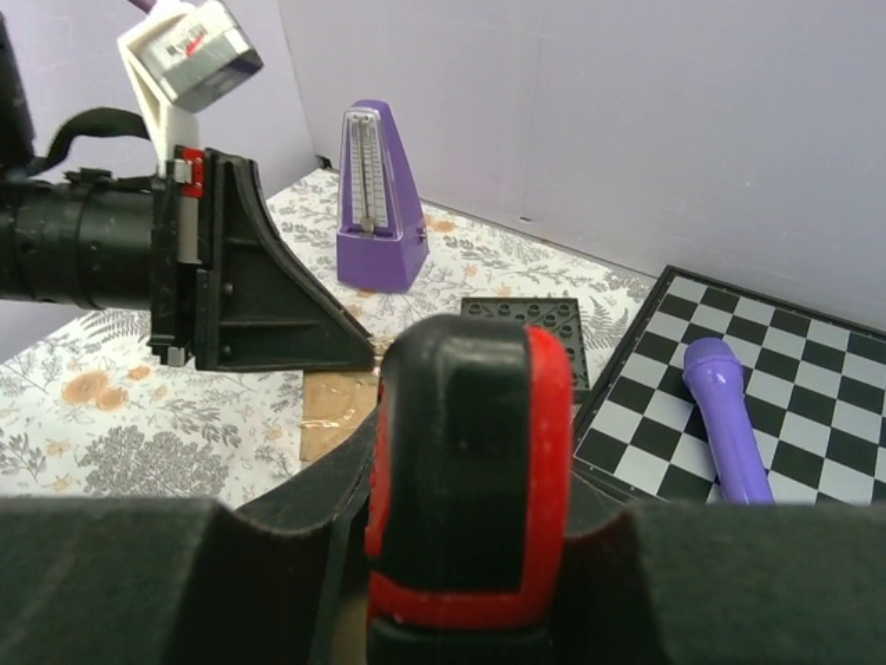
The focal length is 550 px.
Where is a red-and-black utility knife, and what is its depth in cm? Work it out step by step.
Location: (468, 502)
Edge pixels: (373, 486), (567, 504)
Span in pixels = √((567 − 373)² + (504 − 486)²) = 195 px
Real span ≈ 2.2 cm
Distance = focal length × real span ÷ span in pixels = 550 × 2.2 ÷ 195 = 6.2 cm
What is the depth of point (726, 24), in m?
0.48
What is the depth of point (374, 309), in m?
0.64
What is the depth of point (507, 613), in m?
0.06
